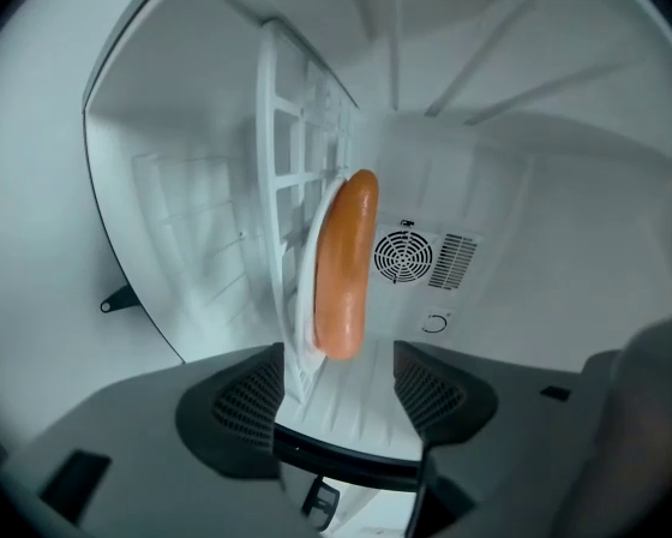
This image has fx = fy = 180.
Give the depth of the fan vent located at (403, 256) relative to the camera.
About 9.6 in.
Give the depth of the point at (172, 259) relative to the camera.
About 6.6 in.
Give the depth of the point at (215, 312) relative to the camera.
About 9.5 in.
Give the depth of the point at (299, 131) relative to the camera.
About 3.1 in.
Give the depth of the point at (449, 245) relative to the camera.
About 8.7 in.
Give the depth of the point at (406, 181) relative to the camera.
About 7.8 in.
